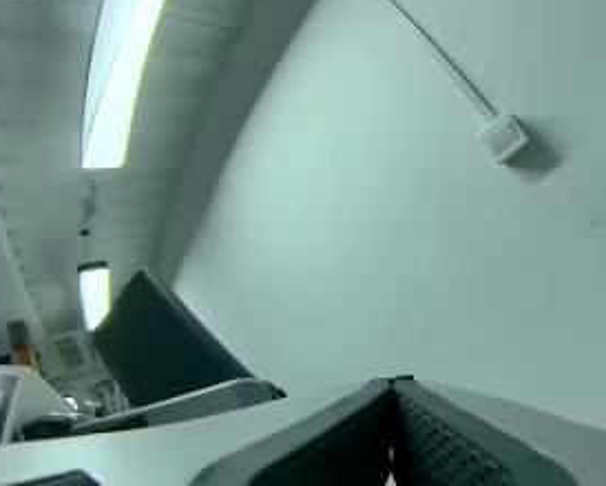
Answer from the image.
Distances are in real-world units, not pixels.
The distance separating point 445,423 and point 461,202 is roughly 794 millimeters.
Between point 113,98 and point 239,138, the distance is 599 millimeters.
Taking depth into account, point 584,405 and point 222,314 are 1854 millimeters apart.
Seen from the camera, of point 461,202 and point 222,314 the further one is point 222,314.
Point 584,405 lies at roughly 576 millimeters from the camera.
From the look of it, point 445,423 is 77 millimeters from the camera.
The distance between the camera and point 113,98 comes out to 1193 millimeters.
Given point 239,138 and point 469,235, the farther one from the lens is point 239,138.
